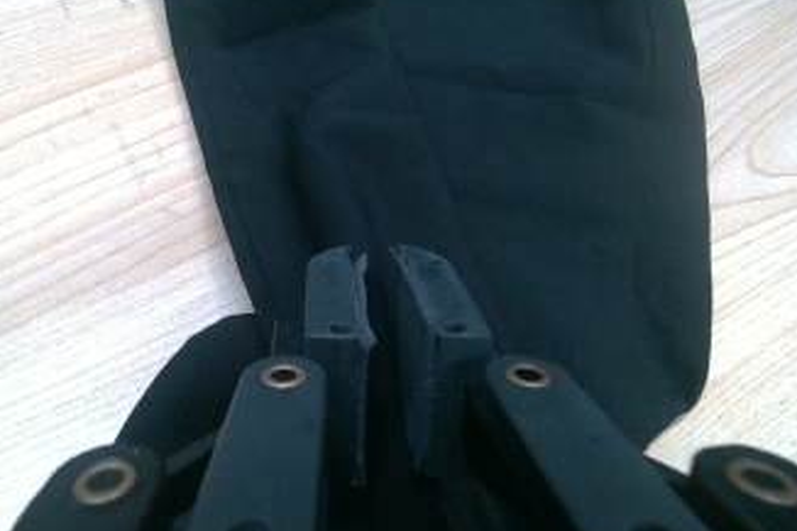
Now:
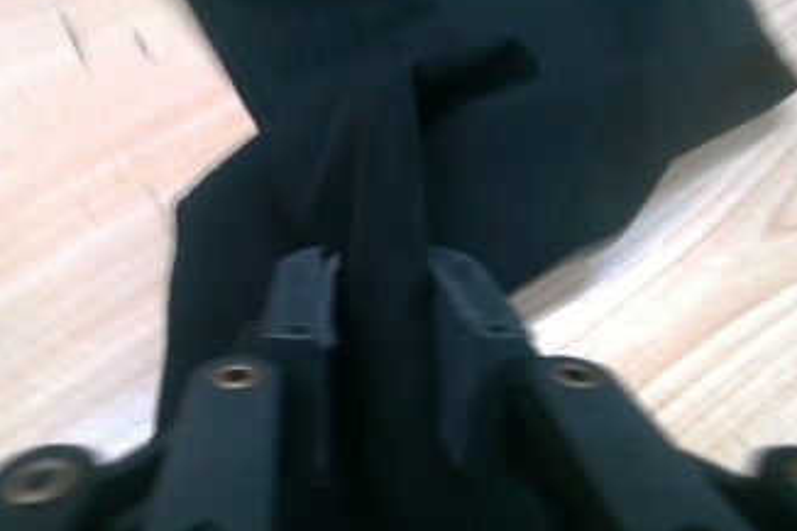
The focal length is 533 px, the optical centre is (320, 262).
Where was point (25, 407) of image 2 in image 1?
out of view
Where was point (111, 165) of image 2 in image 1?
[77, 96]
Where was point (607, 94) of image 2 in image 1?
[552, 74]
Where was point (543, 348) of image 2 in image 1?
hidden
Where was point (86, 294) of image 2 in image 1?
[40, 212]
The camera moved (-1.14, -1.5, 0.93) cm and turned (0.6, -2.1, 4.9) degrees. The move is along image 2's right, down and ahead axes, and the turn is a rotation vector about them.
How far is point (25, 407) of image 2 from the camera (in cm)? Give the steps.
In image 1: out of view, so can't triangulate
Estimated depth ≈ 13.0 cm
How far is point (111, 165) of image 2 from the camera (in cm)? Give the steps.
In image 1: (77, 96)
Lens distortion: small
Corrected for the turn = (77, 96) rotated by (-0.6, 2.1, -4.9) degrees = (88, 125)
Disparity in y = 125 - 165 = -40 px
Pixels from centre = 125 - 262 = -137 px
Depth = (focal length × move down - pixels from centre × move ahead) / disparity = (533 × (-1.5) - (-137) × 0.93) / (-40) = (-799.5 - (-127.41)) / (-40) = -672.09 / (-40) = 16.8 cm
